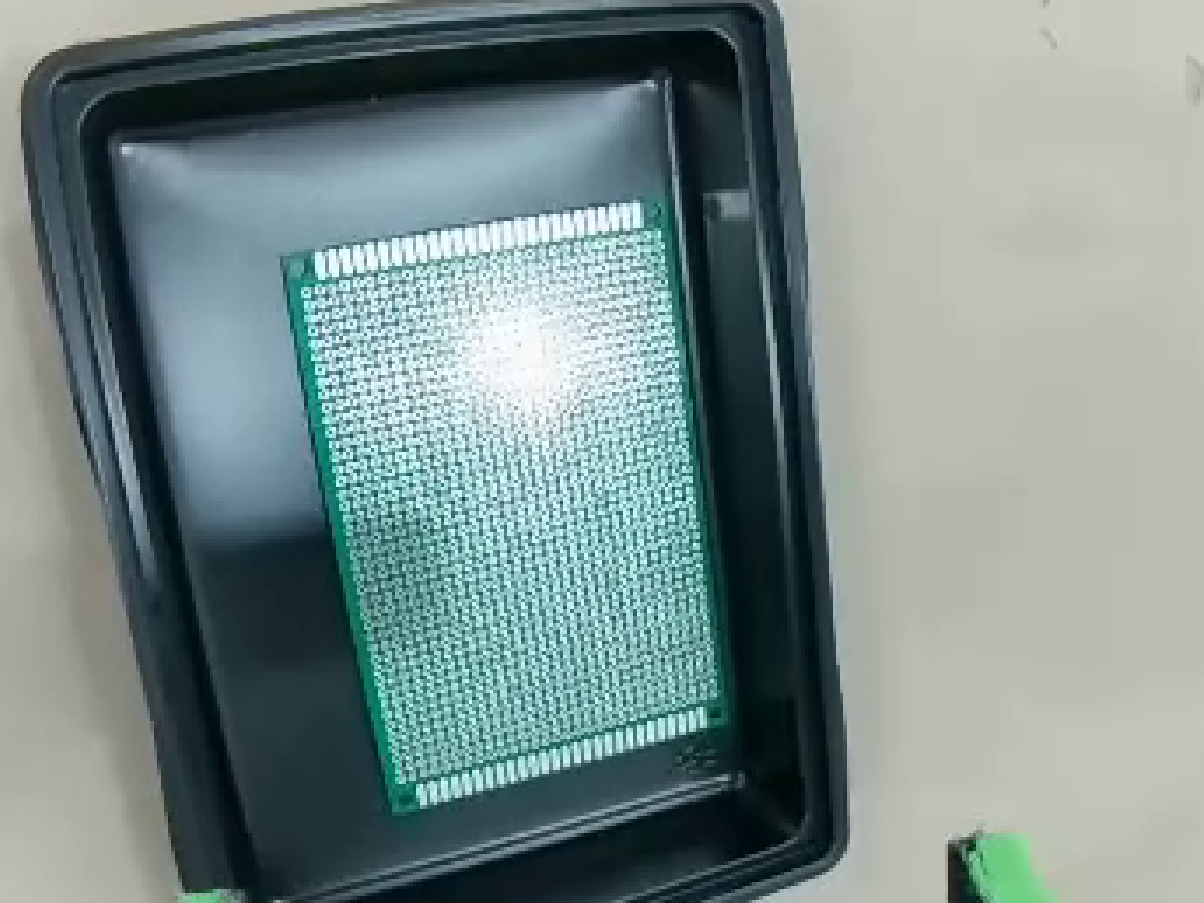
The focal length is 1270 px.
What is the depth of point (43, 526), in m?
0.222
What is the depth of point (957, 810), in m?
0.321
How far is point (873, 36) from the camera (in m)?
0.267
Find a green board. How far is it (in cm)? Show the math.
Location: (491, 365)
Edges: (474, 224), (564, 766)
Size in the image = sqrt((564 - 474)^2 + (766 - 224)^2) = 549 px
Physical size: about 11.7 cm
Depth = focal length * physical size / size in the image = 1270 * 11.7 / 549 = 27.1 cm
